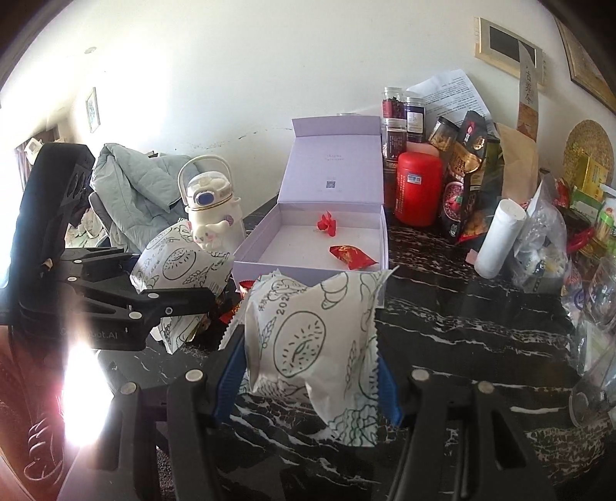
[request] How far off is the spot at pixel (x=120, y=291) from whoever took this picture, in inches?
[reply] 4.2
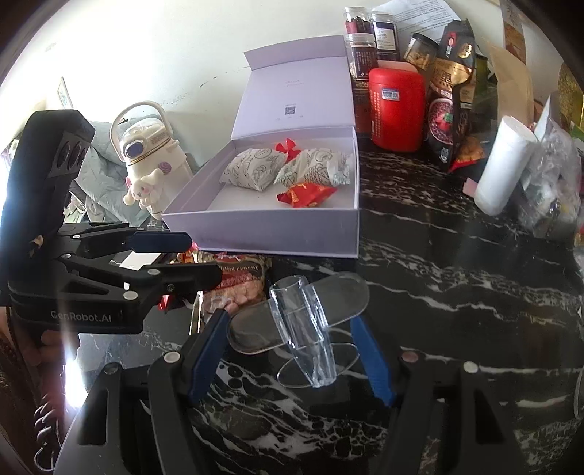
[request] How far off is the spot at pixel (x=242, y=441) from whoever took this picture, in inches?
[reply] 4.8
